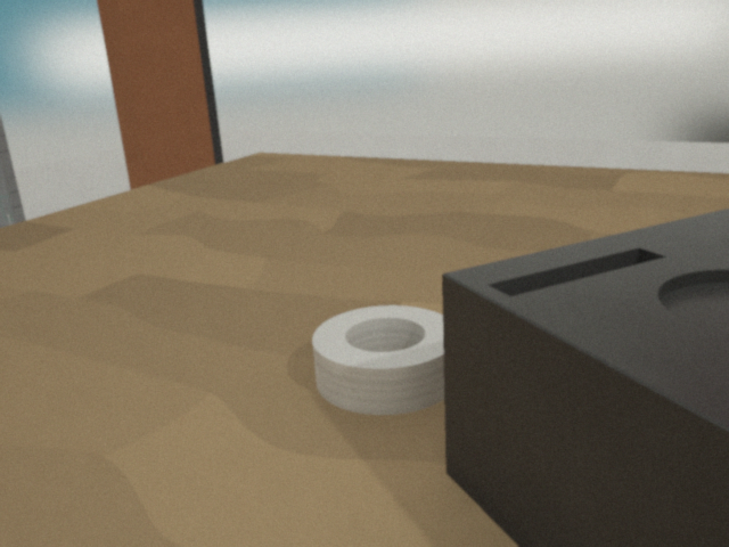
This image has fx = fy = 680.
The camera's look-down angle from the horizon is 20°.
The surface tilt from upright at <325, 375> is 0°.
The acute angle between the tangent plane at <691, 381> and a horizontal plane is 0°.
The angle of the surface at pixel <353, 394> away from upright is 0°.
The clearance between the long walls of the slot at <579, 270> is 10 millimetres.
